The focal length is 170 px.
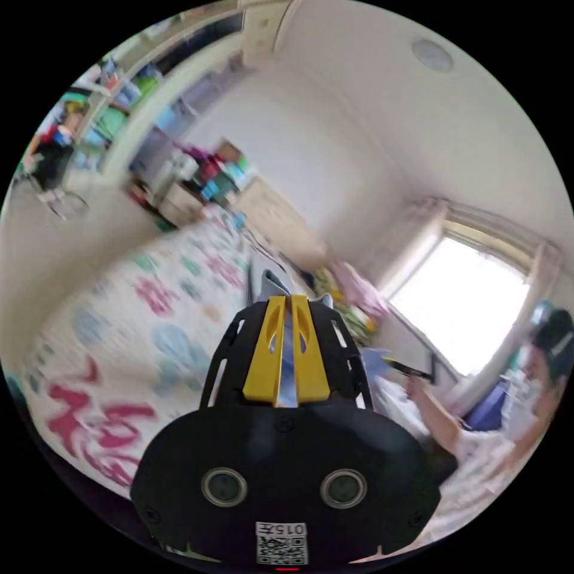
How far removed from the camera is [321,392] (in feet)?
0.200

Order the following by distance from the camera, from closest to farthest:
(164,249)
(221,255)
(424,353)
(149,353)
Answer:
(149,353), (164,249), (221,255), (424,353)

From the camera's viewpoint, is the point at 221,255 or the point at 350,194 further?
the point at 350,194

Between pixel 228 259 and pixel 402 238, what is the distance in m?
2.702

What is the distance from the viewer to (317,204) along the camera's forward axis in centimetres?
240.6

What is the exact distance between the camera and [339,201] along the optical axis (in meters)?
2.438

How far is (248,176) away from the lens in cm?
197.4

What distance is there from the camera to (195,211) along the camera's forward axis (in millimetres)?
1561

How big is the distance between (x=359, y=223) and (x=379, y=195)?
0.699m

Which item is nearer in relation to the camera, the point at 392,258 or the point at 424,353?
the point at 424,353

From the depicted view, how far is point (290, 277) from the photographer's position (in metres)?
1.869

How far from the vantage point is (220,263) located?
0.890m

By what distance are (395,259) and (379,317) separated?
102.0 cm

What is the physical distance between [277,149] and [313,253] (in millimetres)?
1729

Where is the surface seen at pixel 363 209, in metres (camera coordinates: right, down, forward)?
(1.307, -1.455, 2.561)

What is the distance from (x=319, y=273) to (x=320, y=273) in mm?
14

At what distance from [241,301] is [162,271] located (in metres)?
0.369

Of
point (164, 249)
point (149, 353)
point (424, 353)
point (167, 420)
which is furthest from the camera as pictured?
point (424, 353)

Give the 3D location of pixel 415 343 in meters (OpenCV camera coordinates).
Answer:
(1.491, 0.588, 1.586)

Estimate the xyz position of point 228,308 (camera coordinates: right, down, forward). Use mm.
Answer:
(-239, 61, 650)

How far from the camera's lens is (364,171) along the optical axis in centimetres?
224.5

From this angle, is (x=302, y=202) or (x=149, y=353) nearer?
(x=149, y=353)

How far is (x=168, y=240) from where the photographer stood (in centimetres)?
66.6
